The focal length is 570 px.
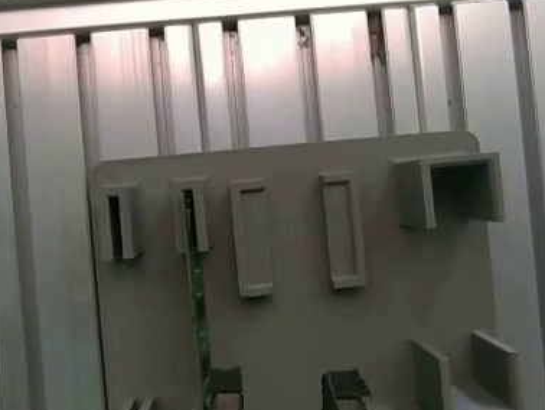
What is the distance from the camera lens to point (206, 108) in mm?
305

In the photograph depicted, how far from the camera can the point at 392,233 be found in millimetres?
305

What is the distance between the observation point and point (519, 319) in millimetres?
318

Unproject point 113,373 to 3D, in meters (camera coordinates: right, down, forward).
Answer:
(-0.083, 0.087, 0.297)

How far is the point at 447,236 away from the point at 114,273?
6.94 inches

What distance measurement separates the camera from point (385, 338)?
306 mm

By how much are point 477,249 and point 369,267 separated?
5.9cm

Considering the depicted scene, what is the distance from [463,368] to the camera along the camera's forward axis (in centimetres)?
30.8

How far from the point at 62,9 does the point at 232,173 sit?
12.8 centimetres

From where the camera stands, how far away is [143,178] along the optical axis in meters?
0.29

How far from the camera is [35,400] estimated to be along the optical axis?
0.988 feet

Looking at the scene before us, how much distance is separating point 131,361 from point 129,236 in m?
0.07

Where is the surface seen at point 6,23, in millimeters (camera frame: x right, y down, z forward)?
(-143, -97, 295)

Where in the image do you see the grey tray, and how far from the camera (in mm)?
(365, 341), 305 mm

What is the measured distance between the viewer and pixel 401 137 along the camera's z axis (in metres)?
0.30
